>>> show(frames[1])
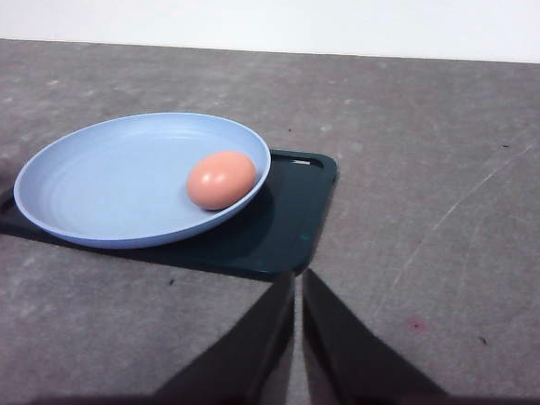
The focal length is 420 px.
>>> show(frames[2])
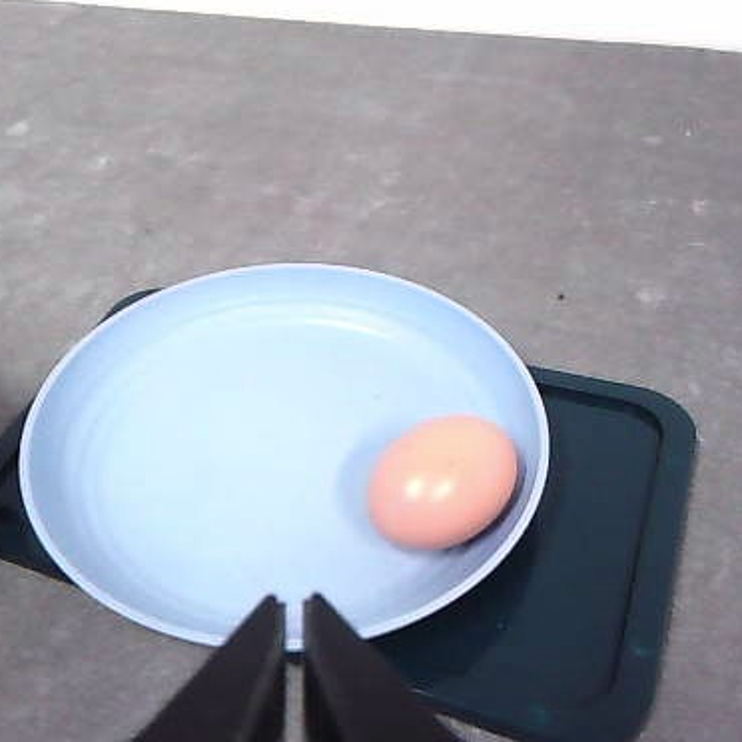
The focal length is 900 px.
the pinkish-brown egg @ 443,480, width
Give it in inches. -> 2.0
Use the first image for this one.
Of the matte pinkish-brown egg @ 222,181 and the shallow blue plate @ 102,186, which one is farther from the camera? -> shallow blue plate
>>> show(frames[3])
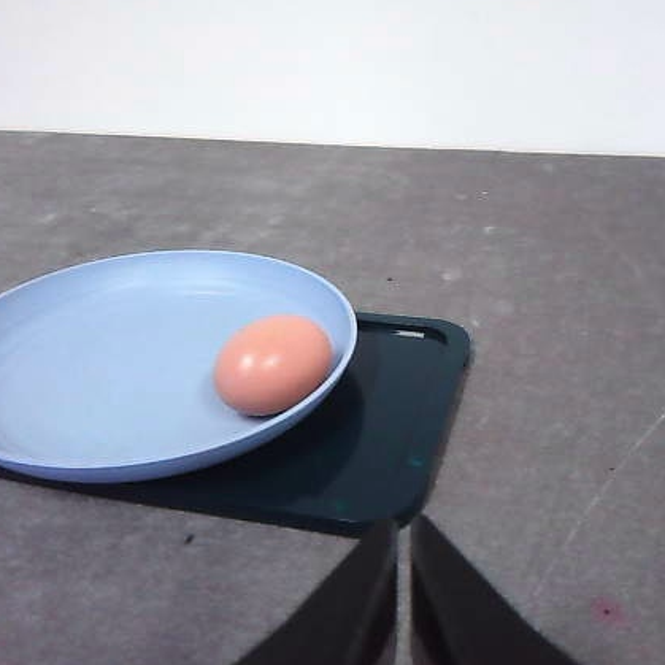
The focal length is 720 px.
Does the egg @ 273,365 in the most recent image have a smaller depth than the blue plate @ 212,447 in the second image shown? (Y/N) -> Y
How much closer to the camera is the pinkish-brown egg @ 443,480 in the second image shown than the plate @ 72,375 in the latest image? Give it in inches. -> 2.4
